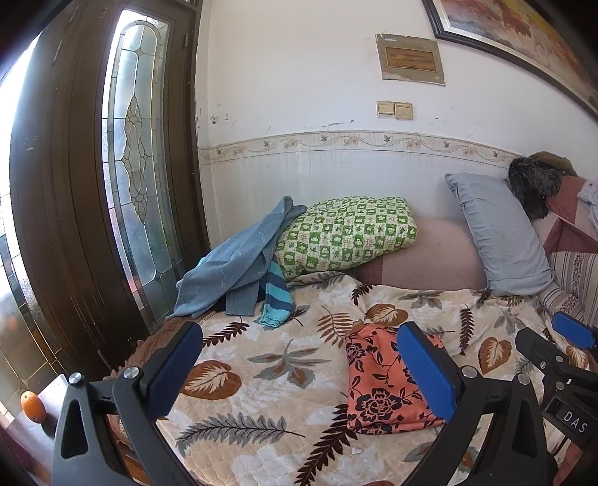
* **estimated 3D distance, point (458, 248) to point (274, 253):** 27.7 in
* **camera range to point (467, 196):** 29.2 in
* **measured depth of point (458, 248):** 29.0 in
